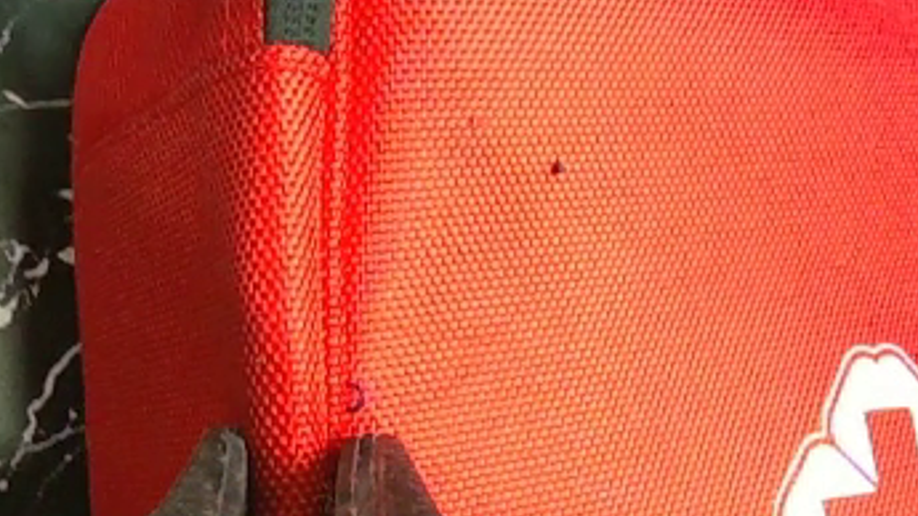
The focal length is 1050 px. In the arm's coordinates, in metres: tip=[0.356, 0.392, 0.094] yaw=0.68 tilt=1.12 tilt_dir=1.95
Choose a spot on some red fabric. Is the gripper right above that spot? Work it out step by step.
Red fabric: at (671, 134)
Going straight down, the gripper lands at: (120, 463)
Offset right in the image ≈ 0.060 m
Offset up in the image ≈ 0.053 m
Image right, in the arm's axes = (cos(yaw), sin(yaw)) = (cos(0.68), sin(0.68)) = (0.778, 0.629)
Image up, in the arm's axes = (-sin(yaw), cos(yaw)) = (-0.629, 0.778)
Move = offset right * image right + offset up * image up = 0.060 * (0.778, 0.629) + 0.053 * (-0.629, 0.778) = (0.013, 0.079) m
New position = tip + move = (0.356, 0.392) + (0.013, 0.079) = (0.369, 0.471) m
Length of the move = sqrt(0.013^2 + 0.079^2) = 0.080 m
Lined up (within 0.02 m)? 0.080 >= 0.02, so no
